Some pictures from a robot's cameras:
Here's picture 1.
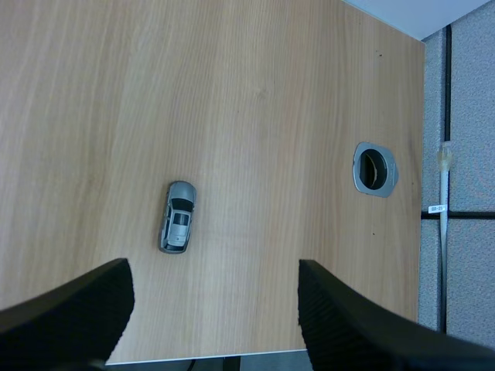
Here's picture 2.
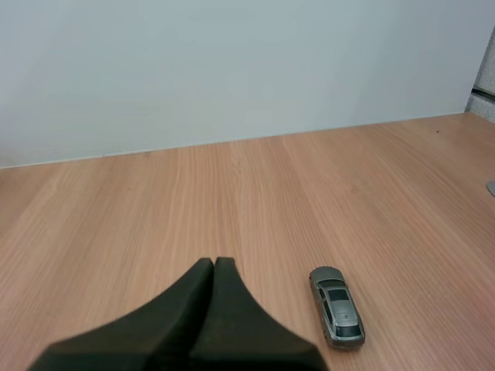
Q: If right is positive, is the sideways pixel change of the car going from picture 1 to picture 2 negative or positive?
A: Positive
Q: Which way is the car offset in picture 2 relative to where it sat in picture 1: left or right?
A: Right
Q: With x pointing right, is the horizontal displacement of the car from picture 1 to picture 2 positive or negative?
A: Positive
